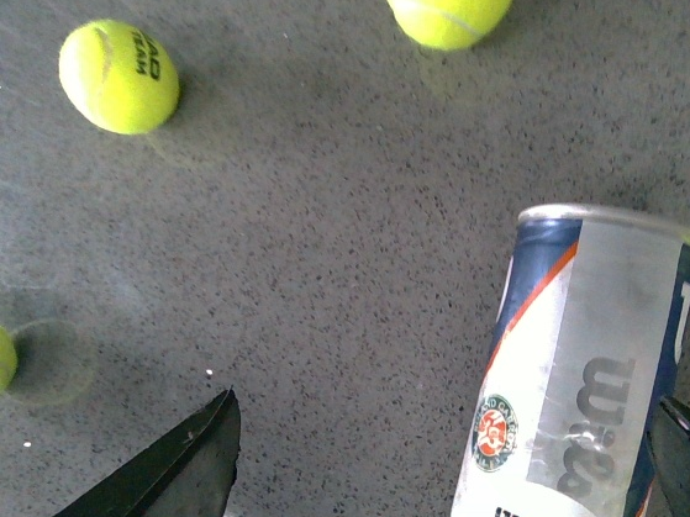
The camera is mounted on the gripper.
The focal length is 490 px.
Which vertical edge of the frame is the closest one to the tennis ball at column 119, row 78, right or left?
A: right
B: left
B
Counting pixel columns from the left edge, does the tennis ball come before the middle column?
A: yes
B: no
A
